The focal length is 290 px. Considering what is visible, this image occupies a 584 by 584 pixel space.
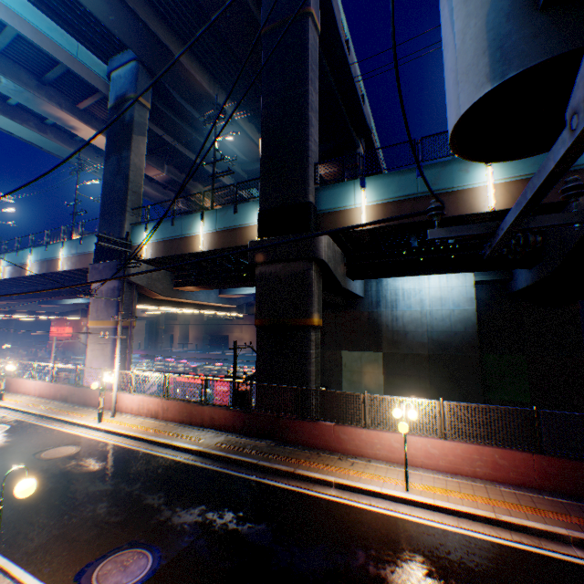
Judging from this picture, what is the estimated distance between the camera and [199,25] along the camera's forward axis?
67.7ft

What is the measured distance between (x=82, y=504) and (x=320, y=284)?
1173cm

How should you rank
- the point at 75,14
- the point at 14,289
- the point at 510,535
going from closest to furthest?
the point at 510,535 → the point at 75,14 → the point at 14,289

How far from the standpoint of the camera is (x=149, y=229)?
66.4 feet

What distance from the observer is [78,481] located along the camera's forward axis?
30.1ft

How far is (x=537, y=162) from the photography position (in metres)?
11.2

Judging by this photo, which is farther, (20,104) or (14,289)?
(14,289)

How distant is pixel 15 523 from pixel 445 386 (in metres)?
20.8

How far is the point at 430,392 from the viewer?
64.4 ft

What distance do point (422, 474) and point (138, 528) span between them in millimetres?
8189

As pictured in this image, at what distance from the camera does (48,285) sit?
31.2 m

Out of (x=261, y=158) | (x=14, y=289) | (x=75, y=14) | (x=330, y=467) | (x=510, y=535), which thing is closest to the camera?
(x=510, y=535)

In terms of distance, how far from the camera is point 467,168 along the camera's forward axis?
1224cm

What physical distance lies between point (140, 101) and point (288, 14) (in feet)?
41.7

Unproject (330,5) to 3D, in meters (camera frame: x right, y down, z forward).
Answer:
(2.36, -17.46, 17.77)

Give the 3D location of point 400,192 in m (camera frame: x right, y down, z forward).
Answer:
(4.93, -4.55, 13.30)

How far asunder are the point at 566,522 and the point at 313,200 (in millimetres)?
13992

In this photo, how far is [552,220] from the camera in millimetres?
2182

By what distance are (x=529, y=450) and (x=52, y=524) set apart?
12922 millimetres

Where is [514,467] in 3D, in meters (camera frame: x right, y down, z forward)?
(6.59, 5.21, 8.66)

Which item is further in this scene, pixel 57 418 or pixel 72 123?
pixel 72 123

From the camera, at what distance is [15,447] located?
38.6ft

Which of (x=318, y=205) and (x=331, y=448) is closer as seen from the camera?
(x=331, y=448)
